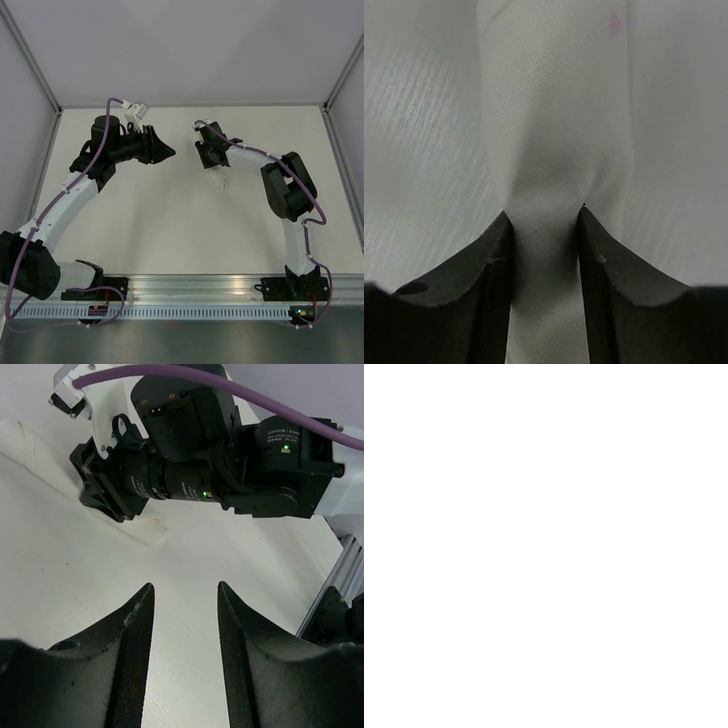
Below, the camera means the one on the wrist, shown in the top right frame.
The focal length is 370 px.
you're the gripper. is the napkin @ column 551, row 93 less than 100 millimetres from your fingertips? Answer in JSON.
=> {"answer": true}
